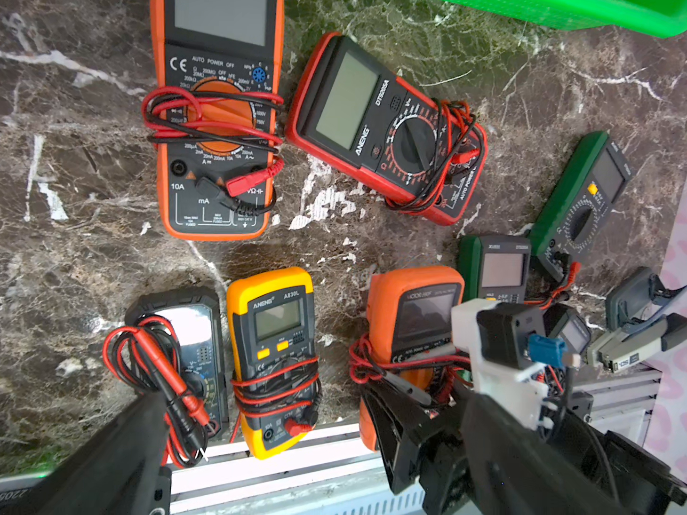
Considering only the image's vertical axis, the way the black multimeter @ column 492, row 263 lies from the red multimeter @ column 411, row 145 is down.
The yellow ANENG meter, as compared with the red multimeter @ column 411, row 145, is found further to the left in the image.
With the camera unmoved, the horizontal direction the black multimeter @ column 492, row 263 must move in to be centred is left.
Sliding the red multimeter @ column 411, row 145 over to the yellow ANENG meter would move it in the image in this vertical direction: down.
